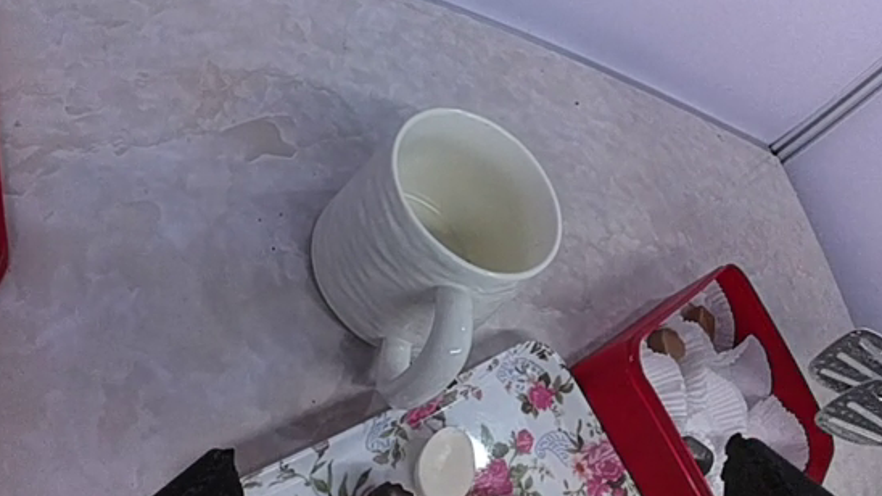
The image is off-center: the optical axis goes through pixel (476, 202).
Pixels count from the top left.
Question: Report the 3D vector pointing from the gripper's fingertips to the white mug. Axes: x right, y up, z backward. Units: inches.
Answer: -1.2, 0.6, -5.4

